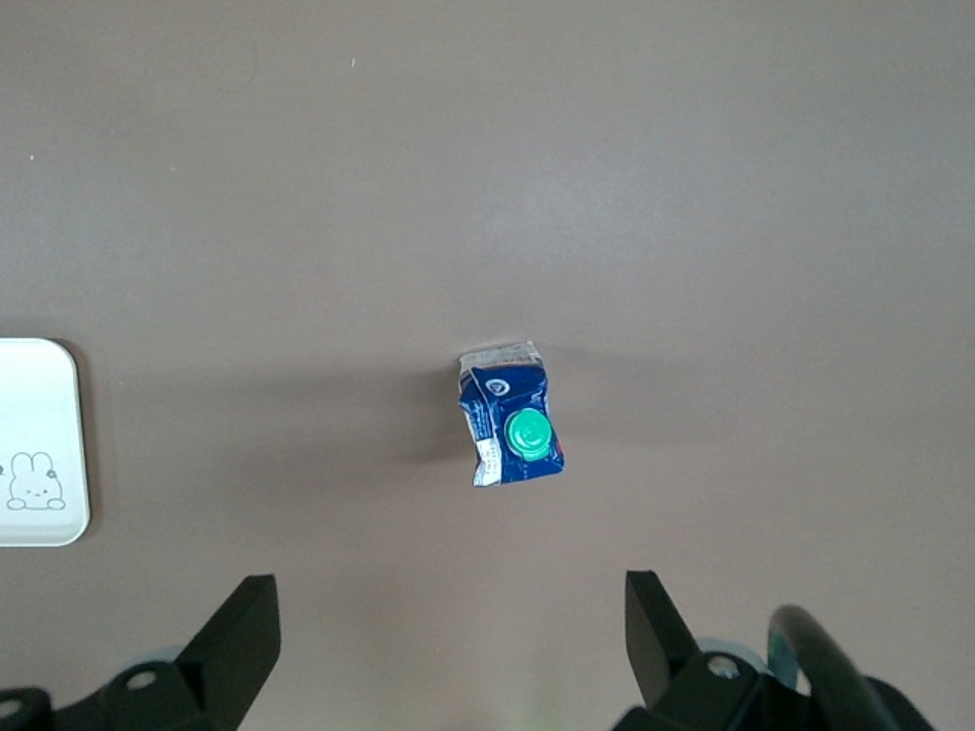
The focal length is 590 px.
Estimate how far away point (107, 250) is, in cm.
58.4
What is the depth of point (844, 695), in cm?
9.4
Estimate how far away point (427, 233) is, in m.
0.587
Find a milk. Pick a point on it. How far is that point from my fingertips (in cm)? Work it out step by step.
Where the fingertips would meet: pixel (452, 582), depth ≈ 16.4 cm
Milk: pixel (511, 428), depth ≈ 40.9 cm
Ahead = object depth - fingertip depth = 40.9 - 16.4 = 24.5 cm
Right of the fingertips ≈ 2.5 cm
Down from the fingertips ≈ -1.8 cm
Distance = √(ahead² + right² + down²) = √(24.5² + 2.5² + (-1.8)²) = 24.7 cm
